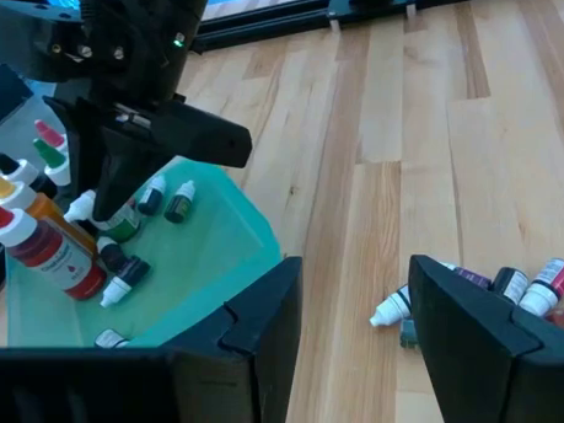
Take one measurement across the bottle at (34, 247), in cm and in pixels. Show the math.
True size: about 3.3 cm
Endpoints: (24, 263), (49, 226)
Size in the image = sqrt((49 - 24)^2 + (263 - 226)^2) = 45 px
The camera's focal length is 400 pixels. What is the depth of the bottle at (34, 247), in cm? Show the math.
Depth = focal length * true size / size in the image = 400 * 3.3 / 45 = 29.3 cm
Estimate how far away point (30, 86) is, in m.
2.943
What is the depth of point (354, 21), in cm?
56.2
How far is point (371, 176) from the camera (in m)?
0.365
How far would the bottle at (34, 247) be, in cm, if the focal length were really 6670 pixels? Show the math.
Depth = focal length * true size / size in the image = 6670 * 3.3 / 45 = 489.1 cm
